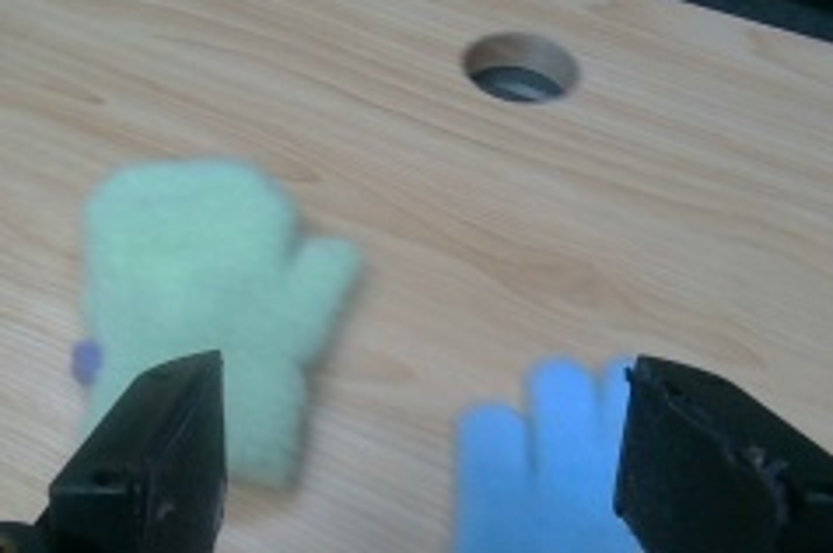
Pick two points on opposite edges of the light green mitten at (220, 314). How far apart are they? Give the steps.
Physical size ≈ 7.6 cm
Edges: (88, 273), (322, 346)
Apparent size = √((322 - 88)² + (346 - 273)²) = 245 px
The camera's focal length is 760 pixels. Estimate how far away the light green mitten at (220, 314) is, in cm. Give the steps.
Distance = focal length · physical size / apparent size = 760 · 7.6 / 245 = 23.6 cm
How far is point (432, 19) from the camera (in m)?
0.341
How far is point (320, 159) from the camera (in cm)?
28.8
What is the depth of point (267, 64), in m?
0.320
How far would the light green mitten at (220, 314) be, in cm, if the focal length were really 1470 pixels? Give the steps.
Distance = focal length · physical size / apparent size = 1470 · 7.6 / 245 = 45.6 cm
